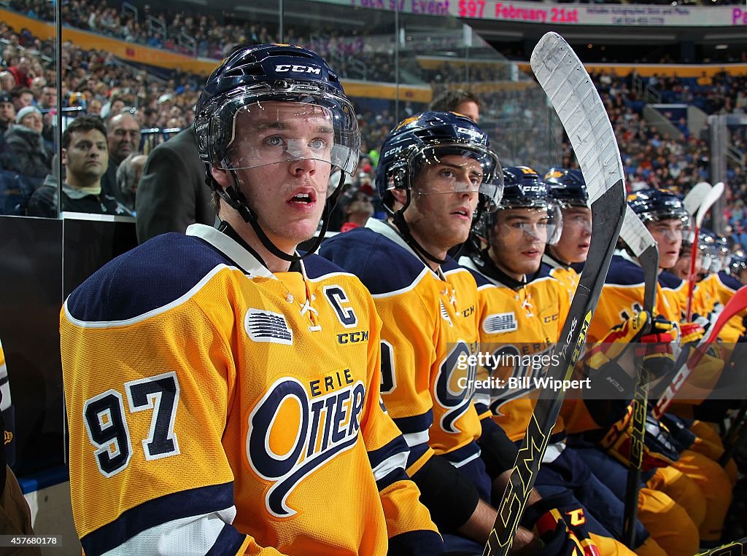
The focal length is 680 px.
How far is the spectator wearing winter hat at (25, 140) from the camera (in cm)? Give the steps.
Opposite edges: (23, 107), (39, 183)
Real span ≈ 22.9 cm
Apparent span = √((39 − 23)² + (183 − 107)²) = 78 px
Distance = focal length × real span ÷ apparent span = 680 × 22.9 ÷ 78 = 199.6 cm
